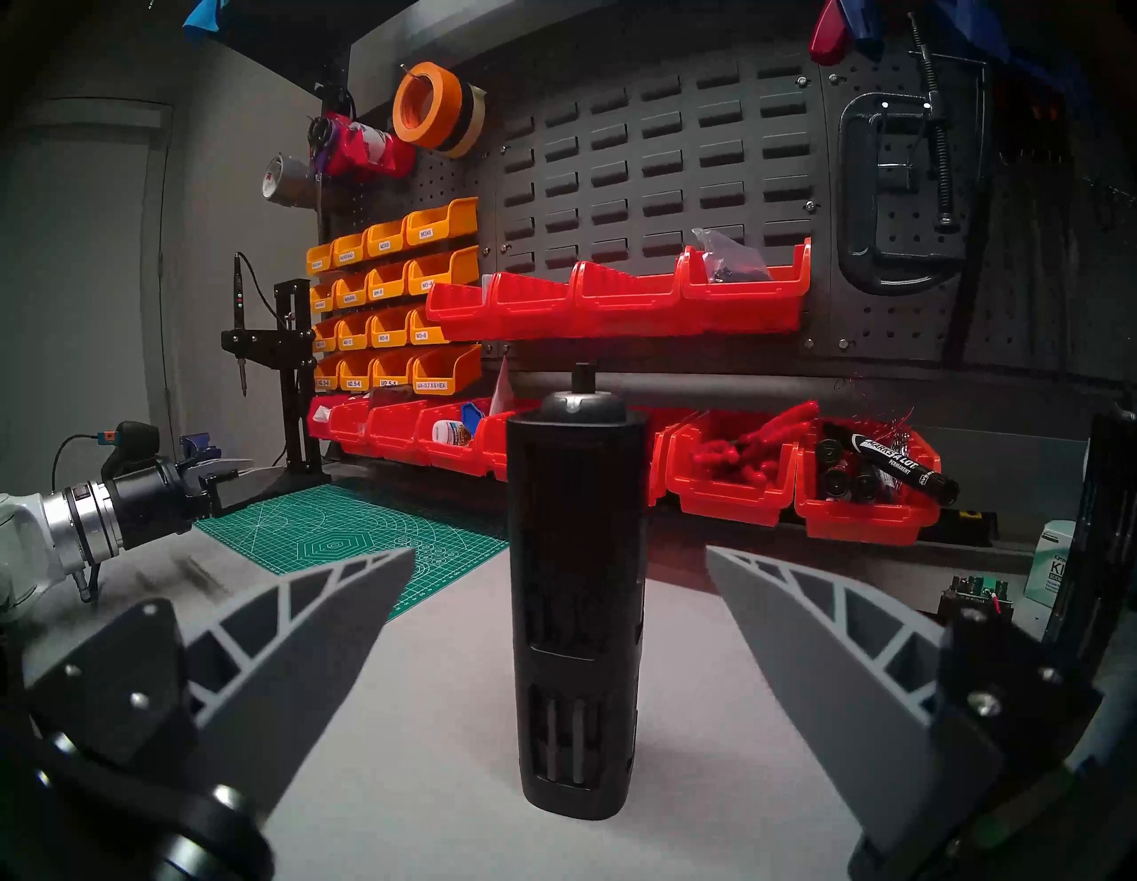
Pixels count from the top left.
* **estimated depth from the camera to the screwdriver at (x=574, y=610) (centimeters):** 17
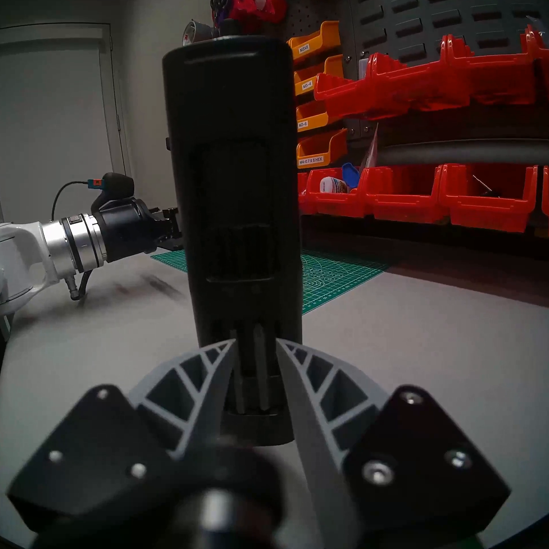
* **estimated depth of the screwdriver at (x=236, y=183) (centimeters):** 11
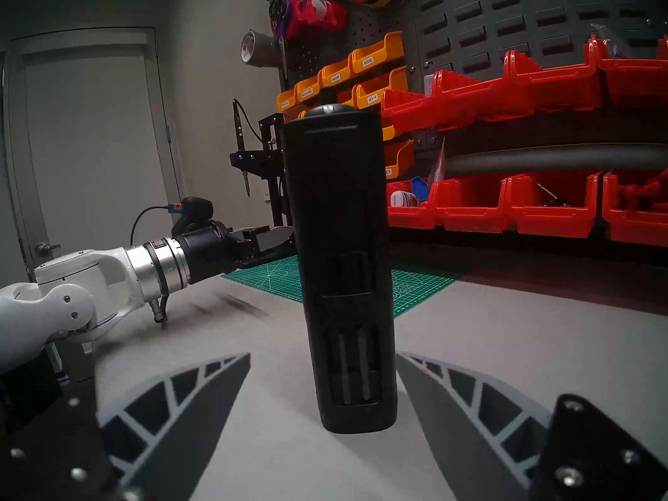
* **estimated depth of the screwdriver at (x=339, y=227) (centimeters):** 16
